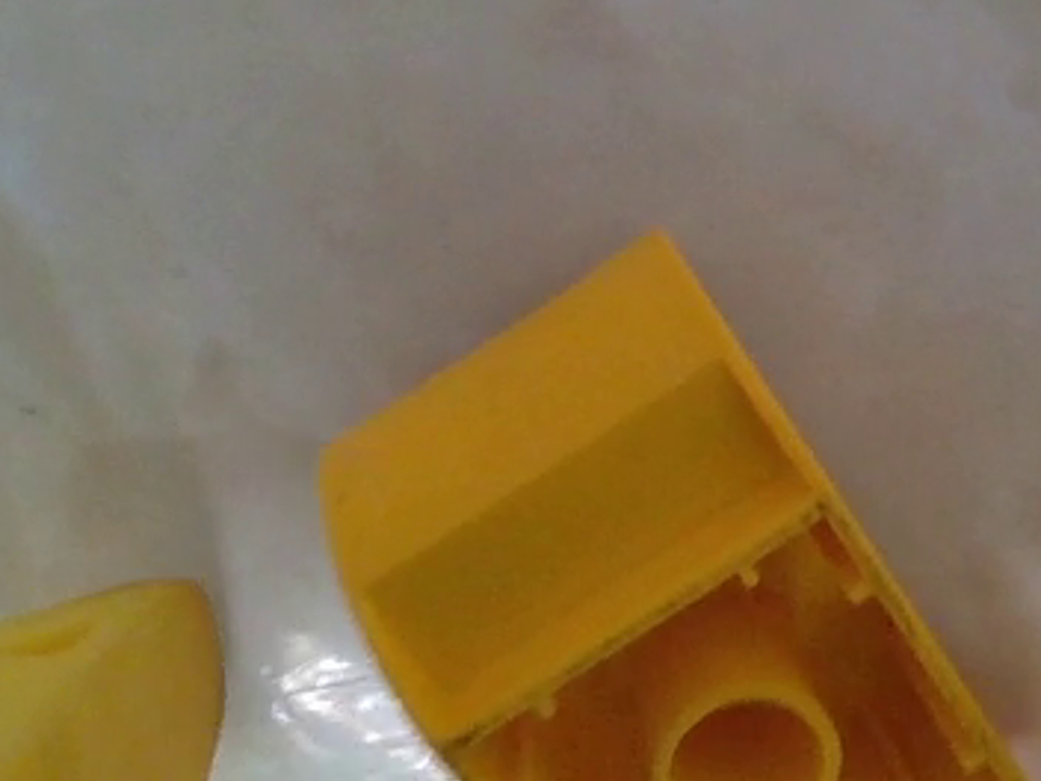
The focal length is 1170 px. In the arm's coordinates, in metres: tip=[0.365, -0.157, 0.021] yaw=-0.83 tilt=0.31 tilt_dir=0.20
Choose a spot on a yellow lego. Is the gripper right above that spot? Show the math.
Yellow lego: at (628, 604)
Going straight down, the gripper lands at: (640, 647)
Gap right in the picture ≈ -0.003 m
Gap up in the picture ≈ 0.013 m
Picture right, in the arm's axes = (cos(yaw), sin(yaw)) = (cos(-0.83), sin(-0.83)) = (0.675, -0.738)
Picture up, in the arm's axes = (-sin(yaw), cos(yaw)) = (0.738, 0.675)
Move = gap right · picture right + gap up · picture up = -0.003 · (0.675, -0.738) + 0.013 · (0.738, 0.675) = (0.008, 0.011) m
Target = tip + move = (0.365, -0.157) + (0.008, 0.011) = (0.373, -0.146) m
Length of the move = √(0.008² + 0.011²) = 0.014 m
Lined up (within 0.02 m)? 0.014 < 0.02, so yes
